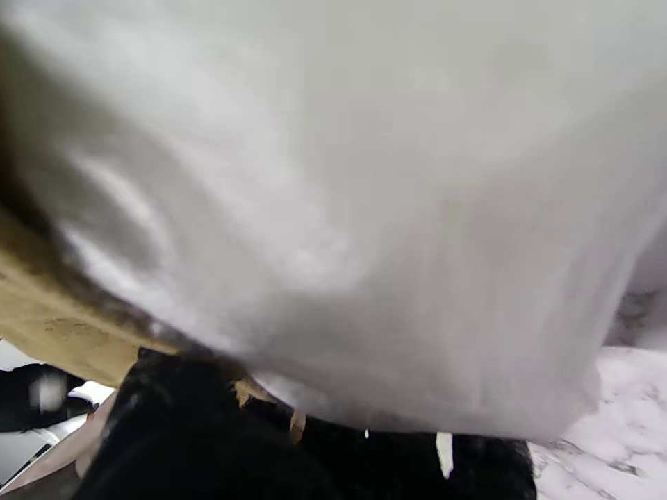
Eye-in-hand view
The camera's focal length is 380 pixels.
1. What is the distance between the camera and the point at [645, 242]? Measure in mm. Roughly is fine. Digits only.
102
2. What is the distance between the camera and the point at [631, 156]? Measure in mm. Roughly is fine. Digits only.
79
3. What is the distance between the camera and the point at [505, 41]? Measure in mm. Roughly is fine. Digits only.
71
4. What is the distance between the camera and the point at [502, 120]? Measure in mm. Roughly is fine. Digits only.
76
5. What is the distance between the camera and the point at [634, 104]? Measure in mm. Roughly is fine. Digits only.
74
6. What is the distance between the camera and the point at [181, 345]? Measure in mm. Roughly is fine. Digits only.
79
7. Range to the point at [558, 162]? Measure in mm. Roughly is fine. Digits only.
79
